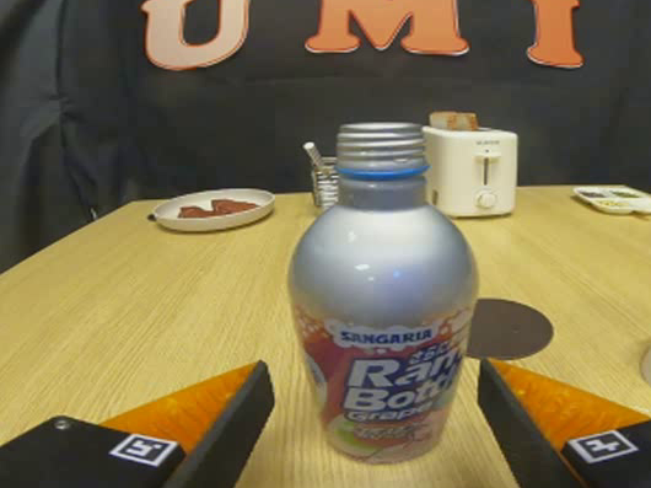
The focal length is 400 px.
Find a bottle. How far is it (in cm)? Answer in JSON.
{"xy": [382, 301], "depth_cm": 11.0}
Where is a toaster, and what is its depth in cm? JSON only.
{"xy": [471, 169], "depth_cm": 51.9}
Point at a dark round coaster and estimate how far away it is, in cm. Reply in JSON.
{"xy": [511, 328], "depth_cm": 24.3}
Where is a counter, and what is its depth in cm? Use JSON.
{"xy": [120, 314], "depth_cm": 28.4}
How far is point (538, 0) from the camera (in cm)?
62.2
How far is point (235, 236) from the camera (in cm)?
45.7
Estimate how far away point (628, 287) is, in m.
0.283
